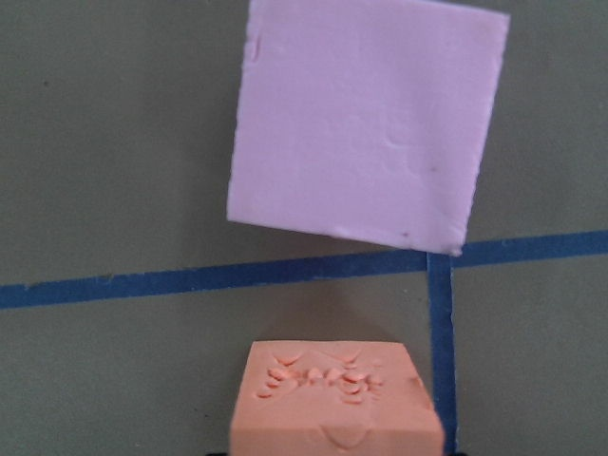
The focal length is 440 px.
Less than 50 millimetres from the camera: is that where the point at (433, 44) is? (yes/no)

no

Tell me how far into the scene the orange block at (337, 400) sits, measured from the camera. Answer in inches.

5.1 inches

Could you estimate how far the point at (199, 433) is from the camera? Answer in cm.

18.6 centimetres

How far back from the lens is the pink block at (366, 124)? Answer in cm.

10.8 centimetres

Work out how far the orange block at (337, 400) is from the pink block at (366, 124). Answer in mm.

78 millimetres

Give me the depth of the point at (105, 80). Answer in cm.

16.3 centimetres

